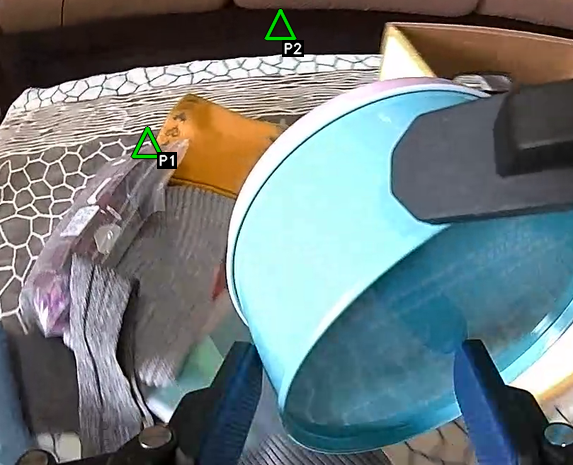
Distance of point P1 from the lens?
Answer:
Around 17.7 in.
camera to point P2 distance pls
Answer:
Around 38.3 in.
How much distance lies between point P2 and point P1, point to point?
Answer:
Around 26.5 in.
